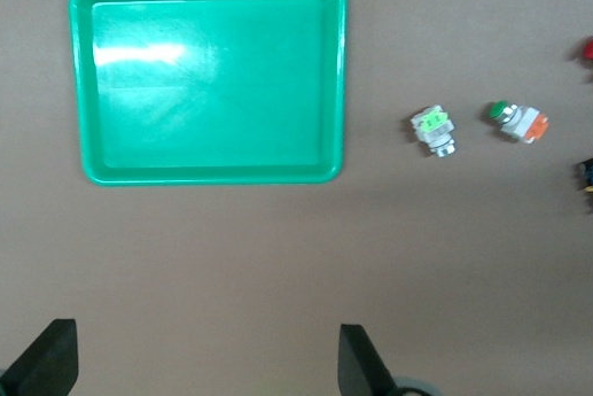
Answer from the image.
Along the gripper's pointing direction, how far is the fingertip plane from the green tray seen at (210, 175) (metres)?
About 0.428 m along the axis.
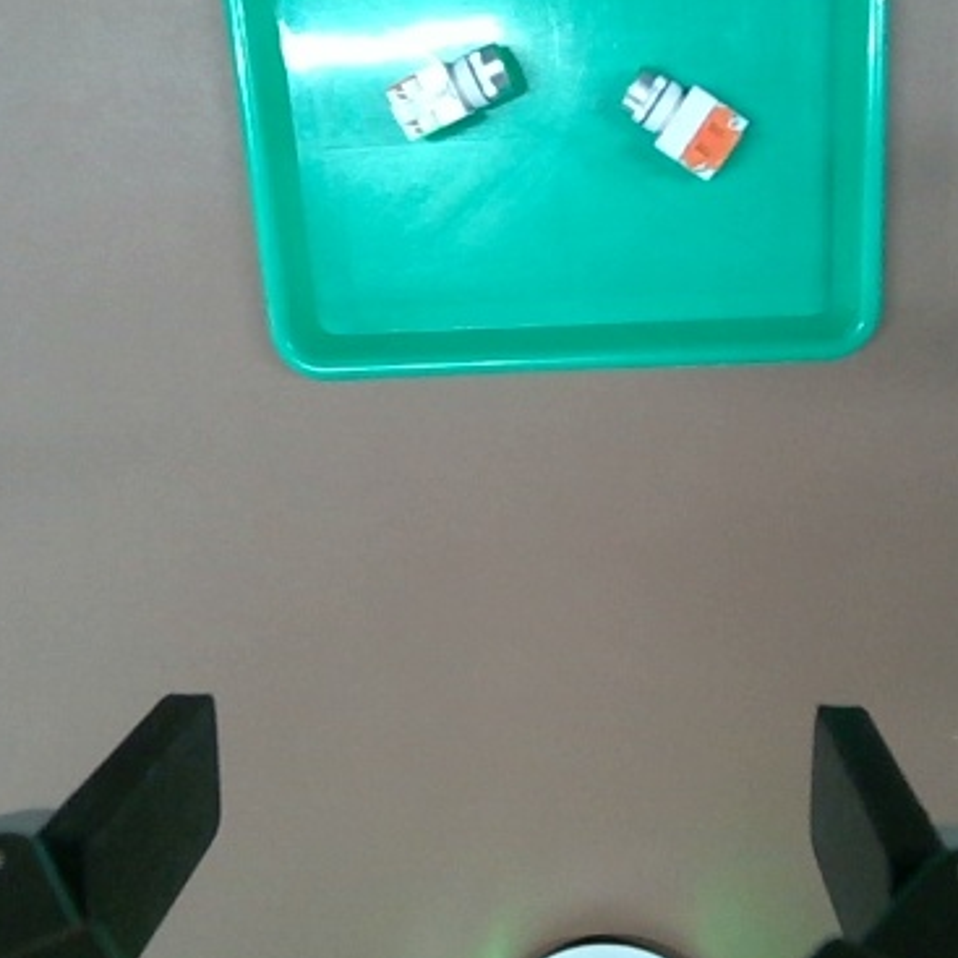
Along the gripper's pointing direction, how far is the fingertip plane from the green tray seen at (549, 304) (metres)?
About 0.421 m along the axis.
